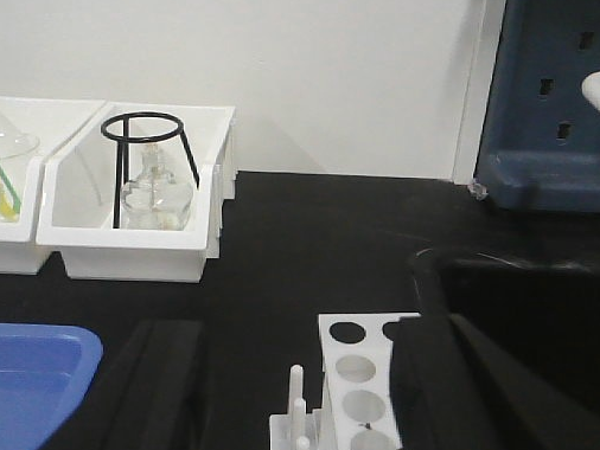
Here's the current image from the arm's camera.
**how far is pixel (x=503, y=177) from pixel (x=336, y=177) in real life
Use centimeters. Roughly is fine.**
22

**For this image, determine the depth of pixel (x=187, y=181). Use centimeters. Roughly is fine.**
64

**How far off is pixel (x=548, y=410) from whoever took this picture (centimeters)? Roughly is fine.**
8

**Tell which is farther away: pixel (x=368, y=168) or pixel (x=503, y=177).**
pixel (x=368, y=168)

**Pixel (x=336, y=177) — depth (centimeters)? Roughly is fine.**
80

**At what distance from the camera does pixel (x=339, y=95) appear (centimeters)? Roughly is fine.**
75

